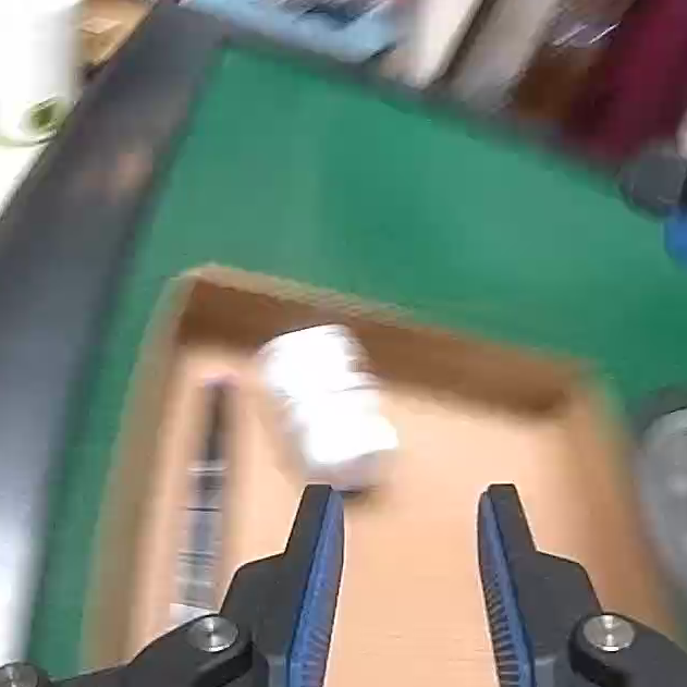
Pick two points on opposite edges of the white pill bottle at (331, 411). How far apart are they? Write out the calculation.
True span ≈ 7.3 cm
Edges: (296, 330), (367, 491)
Span in the image = √((367 - 296)² + (491 - 330)²) = 176 px
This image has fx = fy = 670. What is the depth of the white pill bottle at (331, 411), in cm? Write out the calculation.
Depth = focal length × true span / span in the image = 670 × 7.3 / 176 = 27.8 cm
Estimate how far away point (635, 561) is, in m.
0.27
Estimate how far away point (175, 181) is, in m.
0.37
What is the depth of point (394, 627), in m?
0.23
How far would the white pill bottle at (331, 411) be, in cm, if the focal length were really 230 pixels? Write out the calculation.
Depth = focal length × true span / span in the image = 230 × 7.3 / 176 = 9.5 cm
